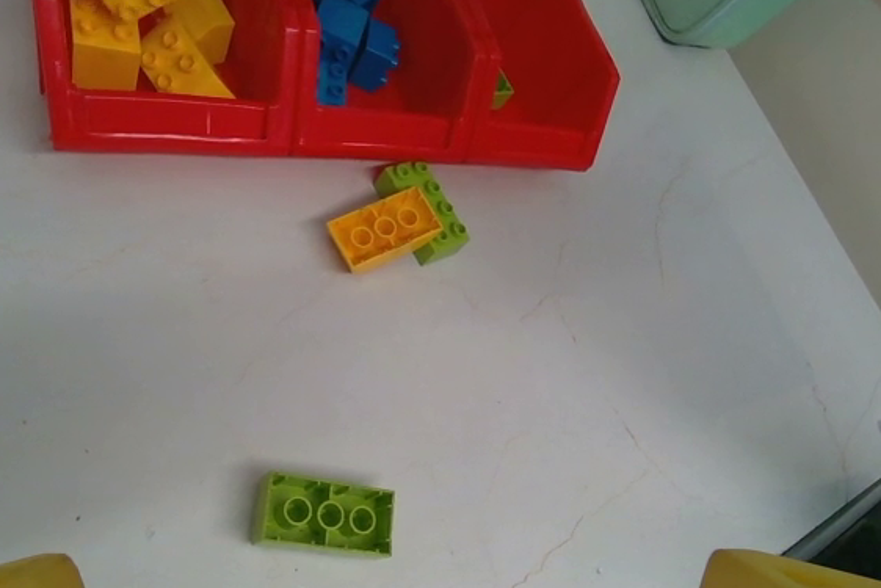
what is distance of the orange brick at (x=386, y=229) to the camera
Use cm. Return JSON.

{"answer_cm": 36.3}

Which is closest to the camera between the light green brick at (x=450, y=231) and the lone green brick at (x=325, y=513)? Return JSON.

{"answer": "lone green brick"}

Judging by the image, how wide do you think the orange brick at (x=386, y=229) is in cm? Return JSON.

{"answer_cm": 3.5}

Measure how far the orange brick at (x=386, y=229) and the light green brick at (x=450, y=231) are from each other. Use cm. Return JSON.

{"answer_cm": 4.7}

